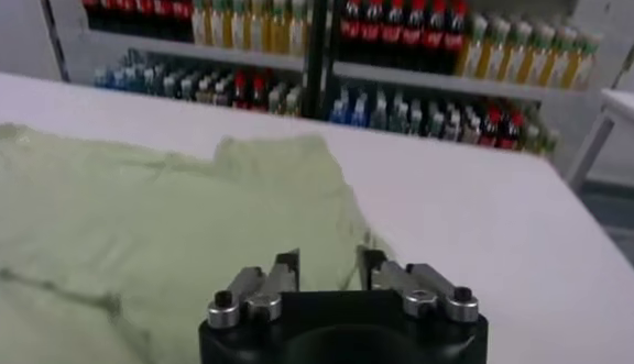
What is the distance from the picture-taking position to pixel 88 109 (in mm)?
625

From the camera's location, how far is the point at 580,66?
1.21 m

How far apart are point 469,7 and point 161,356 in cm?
160.9

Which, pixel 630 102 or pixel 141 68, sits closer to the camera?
pixel 630 102

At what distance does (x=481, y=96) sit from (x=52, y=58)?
2416 millimetres

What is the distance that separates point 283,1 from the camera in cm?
128.3

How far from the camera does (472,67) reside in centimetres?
127.0

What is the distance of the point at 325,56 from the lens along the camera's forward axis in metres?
1.24

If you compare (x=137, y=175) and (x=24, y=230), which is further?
(x=137, y=175)

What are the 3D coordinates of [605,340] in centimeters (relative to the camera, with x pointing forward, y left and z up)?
(33.5, -27.0, -14.8)

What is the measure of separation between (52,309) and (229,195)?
0.21 m

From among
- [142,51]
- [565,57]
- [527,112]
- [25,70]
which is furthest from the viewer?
[25,70]

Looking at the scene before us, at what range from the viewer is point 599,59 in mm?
1200

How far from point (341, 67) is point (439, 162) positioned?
81.0 centimetres

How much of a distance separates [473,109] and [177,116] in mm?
1202

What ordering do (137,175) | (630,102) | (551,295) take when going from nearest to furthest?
1. (551,295)
2. (137,175)
3. (630,102)

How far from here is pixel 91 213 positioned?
1.385 ft

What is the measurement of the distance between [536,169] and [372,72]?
813 millimetres

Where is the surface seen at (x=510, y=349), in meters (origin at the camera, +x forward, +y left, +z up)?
(0.322, -0.173, -0.149)

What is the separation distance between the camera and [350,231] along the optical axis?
421 mm

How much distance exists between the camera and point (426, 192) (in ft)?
1.68

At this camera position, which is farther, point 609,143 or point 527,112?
point 609,143

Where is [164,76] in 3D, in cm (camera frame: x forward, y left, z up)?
(152.4, 63.6, 44.1)
